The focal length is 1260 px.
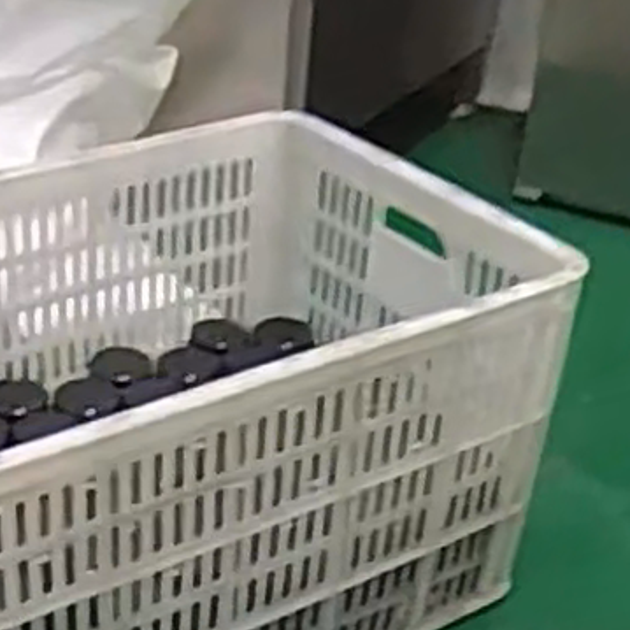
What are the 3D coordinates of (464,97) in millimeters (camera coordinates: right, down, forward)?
(240, -353, 2151)

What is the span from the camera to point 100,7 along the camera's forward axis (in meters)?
1.326

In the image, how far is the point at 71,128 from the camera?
4.697 feet

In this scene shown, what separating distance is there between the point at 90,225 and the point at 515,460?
438mm

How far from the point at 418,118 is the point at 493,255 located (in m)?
1.007

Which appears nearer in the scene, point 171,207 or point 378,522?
point 378,522

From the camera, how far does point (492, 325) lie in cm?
98.1

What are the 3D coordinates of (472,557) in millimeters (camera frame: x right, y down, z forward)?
(139, 214, 1116)

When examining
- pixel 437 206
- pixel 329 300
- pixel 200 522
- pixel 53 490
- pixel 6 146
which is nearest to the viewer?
pixel 53 490

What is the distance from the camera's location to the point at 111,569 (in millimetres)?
855

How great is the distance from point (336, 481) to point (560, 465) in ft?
1.481

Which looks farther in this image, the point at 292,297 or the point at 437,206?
the point at 292,297

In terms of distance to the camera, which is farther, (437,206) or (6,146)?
(6,146)

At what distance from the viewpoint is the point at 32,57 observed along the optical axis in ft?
4.359

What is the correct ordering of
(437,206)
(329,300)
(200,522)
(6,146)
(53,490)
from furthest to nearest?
(6,146)
(329,300)
(437,206)
(200,522)
(53,490)

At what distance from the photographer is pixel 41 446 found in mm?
753

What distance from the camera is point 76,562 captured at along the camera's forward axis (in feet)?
2.710

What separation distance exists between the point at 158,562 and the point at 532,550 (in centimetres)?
51.8

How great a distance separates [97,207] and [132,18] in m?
0.261

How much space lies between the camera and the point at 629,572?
128.1 cm

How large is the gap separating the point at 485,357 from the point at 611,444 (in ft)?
1.340

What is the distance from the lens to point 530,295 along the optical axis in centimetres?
99.1

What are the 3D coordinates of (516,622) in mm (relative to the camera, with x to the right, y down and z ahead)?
(187, 286, 1176)
